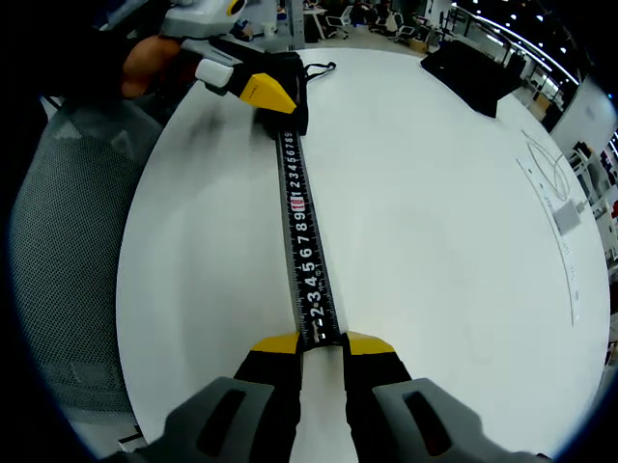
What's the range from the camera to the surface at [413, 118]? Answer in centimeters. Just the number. 22
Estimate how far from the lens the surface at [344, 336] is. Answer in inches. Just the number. 4
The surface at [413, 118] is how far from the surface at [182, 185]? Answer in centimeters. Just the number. 29
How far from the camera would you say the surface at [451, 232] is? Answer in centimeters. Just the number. 15
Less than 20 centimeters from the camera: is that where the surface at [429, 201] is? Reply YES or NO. YES
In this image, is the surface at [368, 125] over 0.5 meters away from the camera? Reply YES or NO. NO
